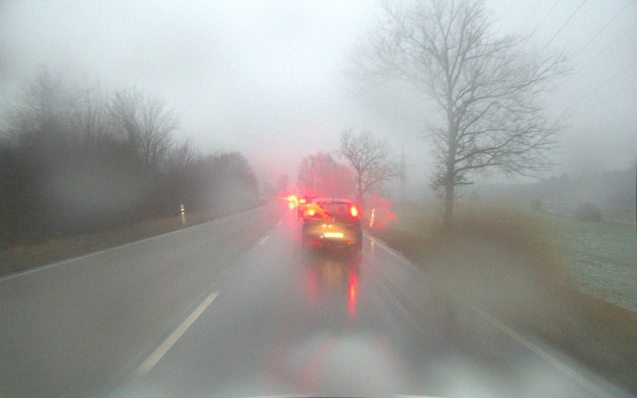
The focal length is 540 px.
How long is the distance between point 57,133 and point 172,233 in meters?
6.33

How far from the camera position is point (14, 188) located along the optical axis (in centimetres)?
1980

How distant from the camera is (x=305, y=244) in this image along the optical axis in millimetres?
13759

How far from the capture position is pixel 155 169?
70793mm

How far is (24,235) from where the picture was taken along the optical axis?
18550 mm

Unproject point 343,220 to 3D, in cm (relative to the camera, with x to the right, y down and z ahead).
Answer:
(50, 60, 1377)

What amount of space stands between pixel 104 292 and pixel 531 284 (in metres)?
6.79

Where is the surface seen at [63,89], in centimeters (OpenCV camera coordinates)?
(-1106, -430, 2273)

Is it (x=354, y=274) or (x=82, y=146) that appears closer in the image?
(x=354, y=274)

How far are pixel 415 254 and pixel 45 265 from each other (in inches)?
361

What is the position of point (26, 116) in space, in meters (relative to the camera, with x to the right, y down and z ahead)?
(-12.01, -3.04, 21.62)

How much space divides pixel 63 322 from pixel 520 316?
5.70 m

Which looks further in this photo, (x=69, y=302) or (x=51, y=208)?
(x=51, y=208)

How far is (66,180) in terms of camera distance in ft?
74.0

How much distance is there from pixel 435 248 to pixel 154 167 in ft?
201

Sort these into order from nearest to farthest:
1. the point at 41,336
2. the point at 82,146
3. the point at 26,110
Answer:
the point at 41,336
the point at 26,110
the point at 82,146

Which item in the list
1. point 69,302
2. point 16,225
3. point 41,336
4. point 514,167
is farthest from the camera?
point 514,167

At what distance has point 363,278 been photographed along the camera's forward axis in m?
13.7

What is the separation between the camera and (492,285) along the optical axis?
920 centimetres

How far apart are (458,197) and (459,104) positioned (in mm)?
4489

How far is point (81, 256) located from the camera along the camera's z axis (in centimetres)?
1278

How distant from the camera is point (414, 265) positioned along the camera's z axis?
12011 millimetres

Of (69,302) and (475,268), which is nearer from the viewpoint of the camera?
(69,302)
